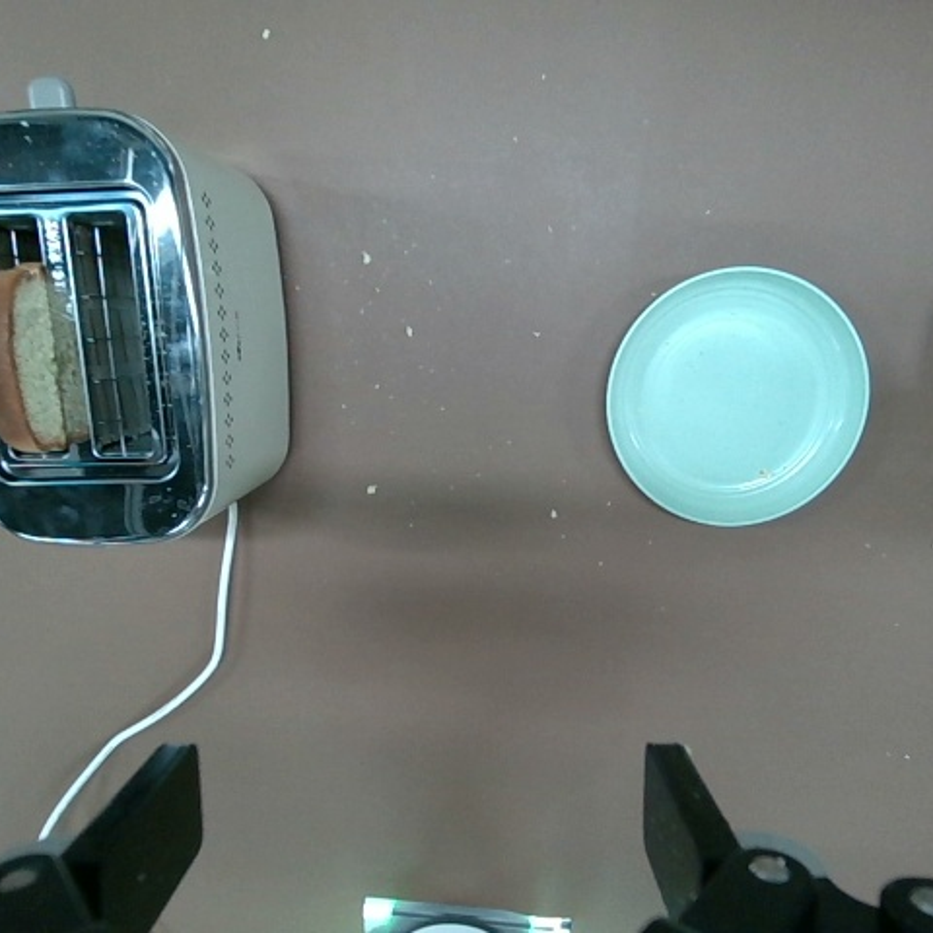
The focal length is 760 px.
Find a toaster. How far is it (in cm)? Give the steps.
Position in the image: (152, 238)
Edges: (87, 110), (138, 540)
Span in the image = sqrt((138 - 87)^2 + (540 - 110)^2) = 433 px
Physical span: about 24.2 cm
Depth = focal length * physical span / span in the image = 760 * 24.2 / 433 = 42.5 cm
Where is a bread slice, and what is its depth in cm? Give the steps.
Position in the image: (24, 329)
Edges: (17, 266), (41, 451)
Span in the image = sqrt((41 - 17)^2 + (451 - 266)^2) = 187 px
Physical span: about 10.0 cm
Depth = focal length * physical span / span in the image = 760 * 10.0 / 187 = 40.6 cm
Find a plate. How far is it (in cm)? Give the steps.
Position in the image: (735, 403)
Edges: (607, 396), (867, 396)
Span in the image = 867 - 607 = 260 px
Physical span: about 19.7 cm
Depth = focal length * physical span / span in the image = 760 * 19.7 / 260 = 57.6 cm
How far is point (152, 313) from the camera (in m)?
0.424
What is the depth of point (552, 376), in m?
0.600
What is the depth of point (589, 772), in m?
0.671
